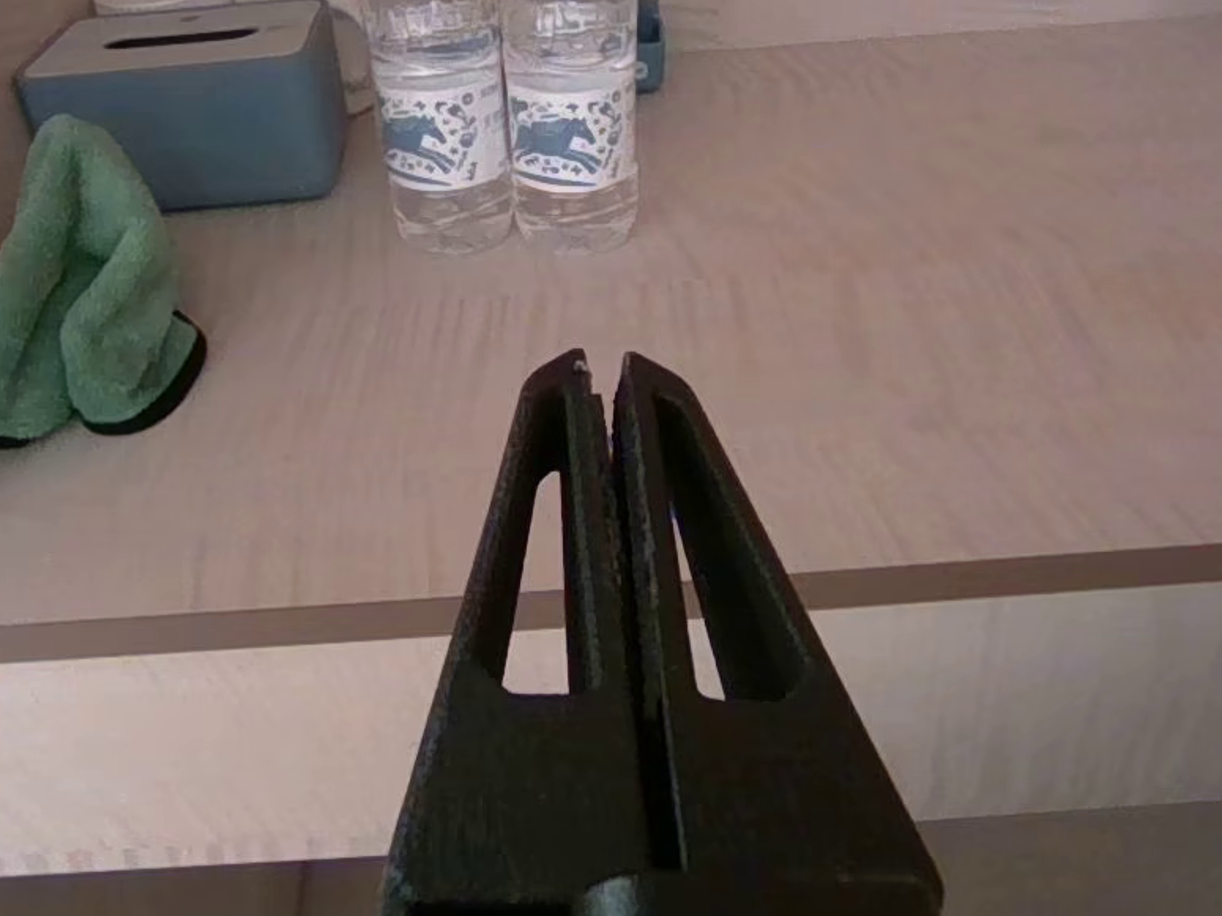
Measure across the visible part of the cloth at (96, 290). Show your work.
Real span ≈ 12.2 cm
Edge pixels: (10, 446), (150, 194)
Apparent span = √((150 - 10)² + (446 - 194)²) = 288 px
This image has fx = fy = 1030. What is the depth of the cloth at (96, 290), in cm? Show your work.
Depth = focal length · real span / apparent span = 1030 · 12.2 / 288 = 43.6 cm
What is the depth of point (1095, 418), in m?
0.405
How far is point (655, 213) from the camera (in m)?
0.562
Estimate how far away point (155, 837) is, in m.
0.427
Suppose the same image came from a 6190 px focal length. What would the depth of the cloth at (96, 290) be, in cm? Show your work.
Depth = focal length · real span / apparent span = 6190 · 12.2 / 288 = 262.2 cm
